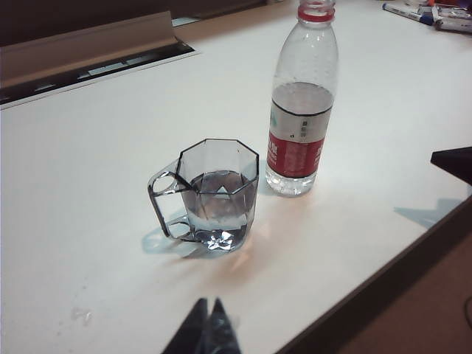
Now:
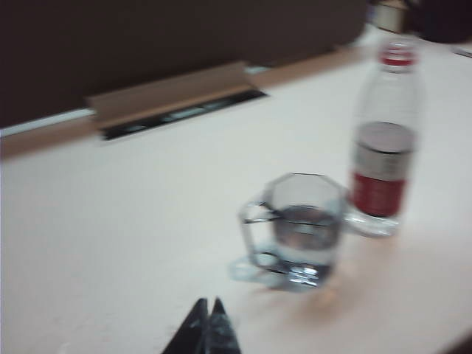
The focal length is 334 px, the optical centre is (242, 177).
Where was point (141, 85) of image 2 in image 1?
[47, 37]
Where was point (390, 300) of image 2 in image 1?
[301, 258]
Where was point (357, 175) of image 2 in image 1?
[273, 138]
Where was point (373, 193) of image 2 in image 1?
[288, 155]
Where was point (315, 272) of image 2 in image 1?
[230, 237]
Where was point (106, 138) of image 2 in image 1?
[7, 99]
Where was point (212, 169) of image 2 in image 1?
[130, 132]
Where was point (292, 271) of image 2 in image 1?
[206, 238]
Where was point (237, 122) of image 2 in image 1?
[160, 80]
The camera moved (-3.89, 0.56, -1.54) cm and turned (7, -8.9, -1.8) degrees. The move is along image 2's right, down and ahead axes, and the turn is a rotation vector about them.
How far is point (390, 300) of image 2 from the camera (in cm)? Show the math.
Match in image 1: (301, 258)
Lens distortion: small
Without the rotation = (301, 258) rotated by (-7, 8.9, 1.8) degrees = (357, 310)
Parallax in x = 357 - 390 = -33 px
Pixels from centre = 357 - 242 = 115 px
Depth = (focal length · move right - pixels from centre · move ahead) / parallax = (334 · (-3.89) - 115 · (-1.54)) / (-33) = (-1299.26 - (-177.1)) / (-33) = -1122.16 / (-33) = 34.0 cm
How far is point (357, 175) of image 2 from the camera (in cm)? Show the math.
Match in image 1: (273, 138)
Lens distortion: small
Without the rotation = (273, 138) rotated by (-7, 8.9, 1.8) degrees = (327, 180)
Parallax in x = 327 - 357 = -30 px
Pixels from centre = 327 - 242 = 85 px
Depth = (focal length · move right - pixels from centre · move ahead) / parallax = (334 · (-3.89) - 85 · (-1.54)) / (-30) = (-1299.26 - (-130.9)) / (-30) = -1168.36 / (-30) = 38.9 cm
